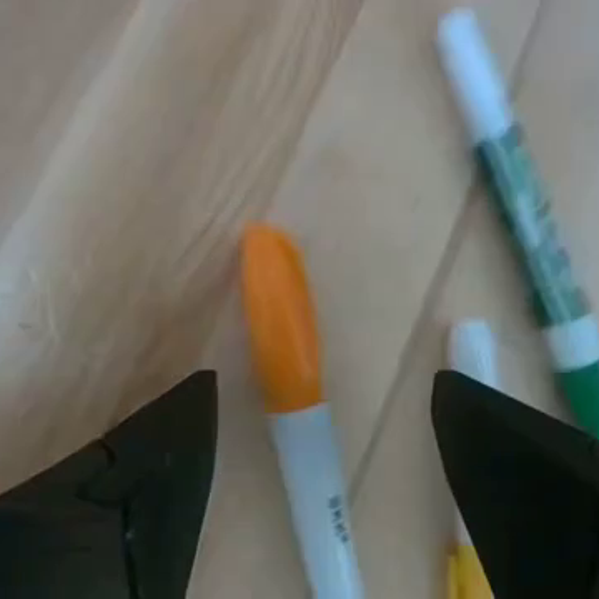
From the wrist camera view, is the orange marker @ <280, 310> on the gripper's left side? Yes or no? Yes.
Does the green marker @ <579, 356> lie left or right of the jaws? right
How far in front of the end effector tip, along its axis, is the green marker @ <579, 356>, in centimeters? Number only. 2.2
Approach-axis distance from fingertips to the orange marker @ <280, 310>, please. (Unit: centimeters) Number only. 0.8
